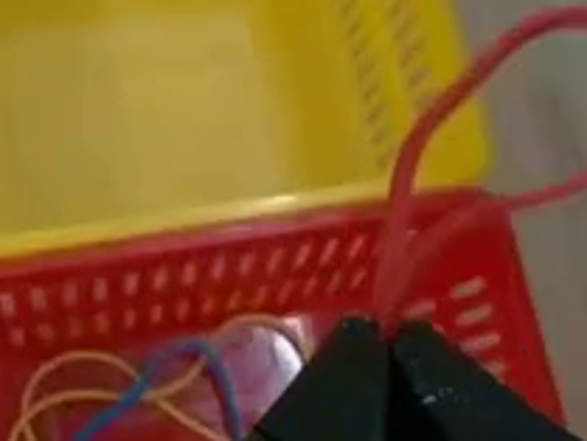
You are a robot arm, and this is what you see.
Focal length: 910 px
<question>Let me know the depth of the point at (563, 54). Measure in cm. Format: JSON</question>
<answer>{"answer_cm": 30.7}</answer>
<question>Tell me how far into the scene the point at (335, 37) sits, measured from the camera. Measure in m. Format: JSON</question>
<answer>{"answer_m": 0.278}</answer>
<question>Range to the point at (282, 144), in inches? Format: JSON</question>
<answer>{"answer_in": 10.8}</answer>
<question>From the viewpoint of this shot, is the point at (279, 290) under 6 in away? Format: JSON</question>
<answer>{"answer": false}</answer>
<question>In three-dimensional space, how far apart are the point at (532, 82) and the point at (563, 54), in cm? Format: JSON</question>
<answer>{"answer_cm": 1.7}</answer>
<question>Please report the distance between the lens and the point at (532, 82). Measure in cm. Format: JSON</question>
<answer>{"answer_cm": 30.1}</answer>
